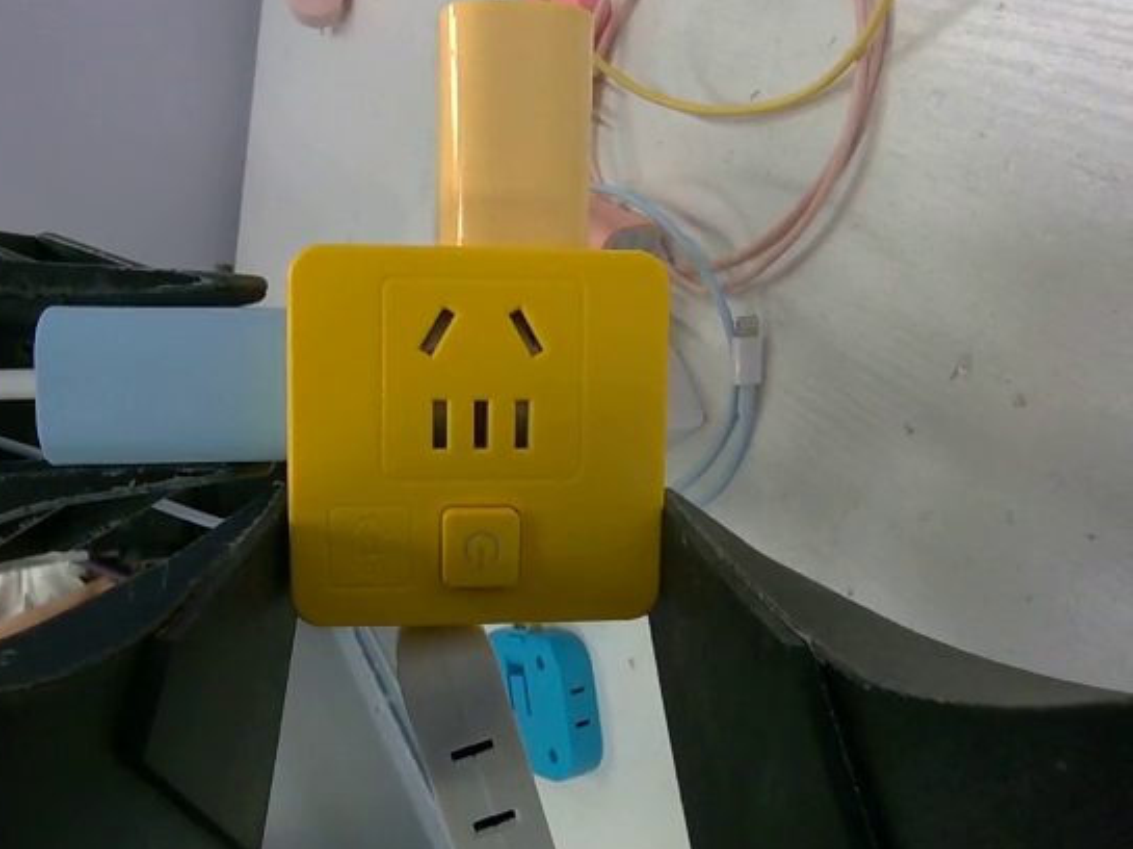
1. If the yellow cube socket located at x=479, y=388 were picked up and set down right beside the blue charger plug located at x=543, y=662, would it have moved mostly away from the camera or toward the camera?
away from the camera
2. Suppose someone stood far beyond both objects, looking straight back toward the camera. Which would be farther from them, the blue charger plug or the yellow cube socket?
the yellow cube socket
